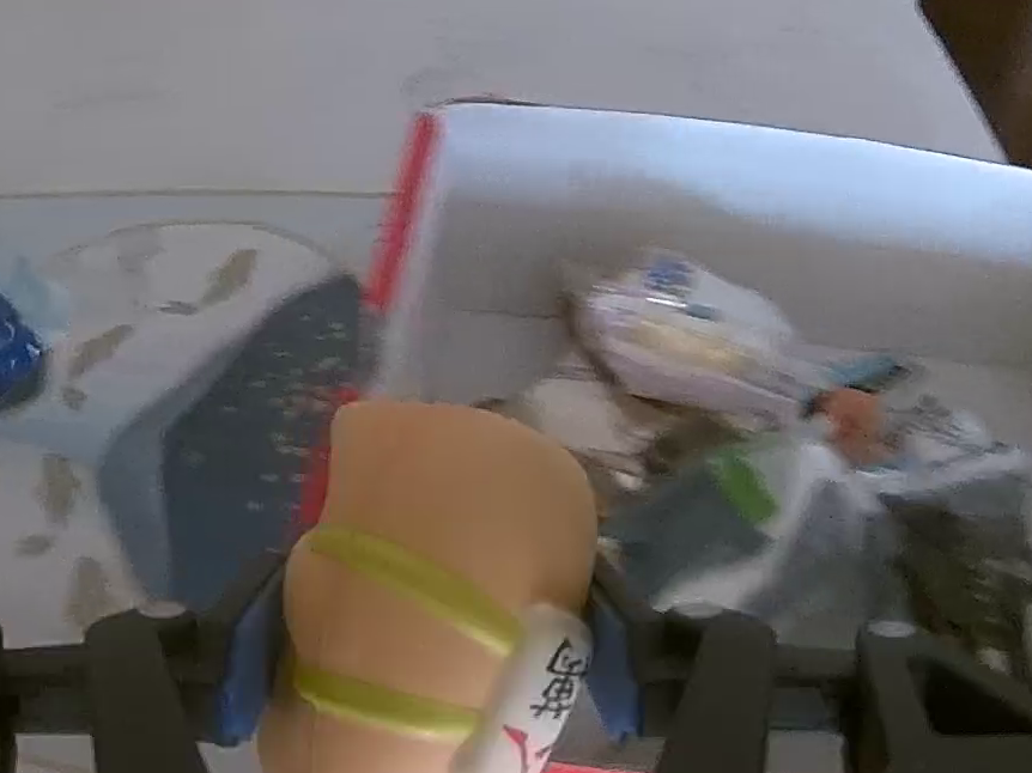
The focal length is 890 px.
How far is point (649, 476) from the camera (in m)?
0.285
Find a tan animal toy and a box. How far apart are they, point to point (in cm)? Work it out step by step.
Tan animal toy: pixel (437, 585), depth ≈ 10.6 cm
Box: pixel (1029, 288), depth ≈ 30.0 cm
Difference across the image ≈ 24.3 cm
Depth difference = 30.0 − 10.6 = 19.4 cm
Total distance = √(difference across the image² + depth difference²) = √(24.3² + 19.4²) = 31.1 cm
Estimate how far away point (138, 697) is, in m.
0.075
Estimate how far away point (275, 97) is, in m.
0.490
